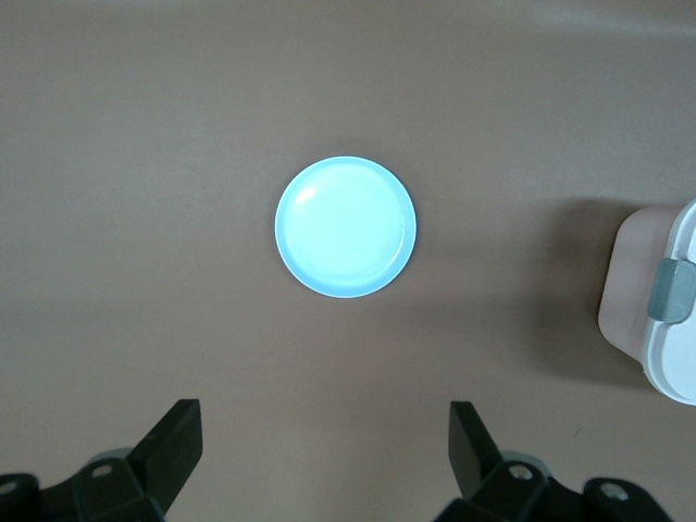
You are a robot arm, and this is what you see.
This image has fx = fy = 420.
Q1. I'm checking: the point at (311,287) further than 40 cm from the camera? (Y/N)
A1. Y

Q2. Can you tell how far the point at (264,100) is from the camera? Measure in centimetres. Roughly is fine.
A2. 55 cm

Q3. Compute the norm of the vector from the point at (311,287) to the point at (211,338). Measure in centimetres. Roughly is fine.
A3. 16 cm

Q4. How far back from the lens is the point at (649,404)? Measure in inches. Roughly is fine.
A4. 24 in

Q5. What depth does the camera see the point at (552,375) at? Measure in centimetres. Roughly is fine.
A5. 61 cm

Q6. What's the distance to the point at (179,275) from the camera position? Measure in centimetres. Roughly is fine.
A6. 58 cm

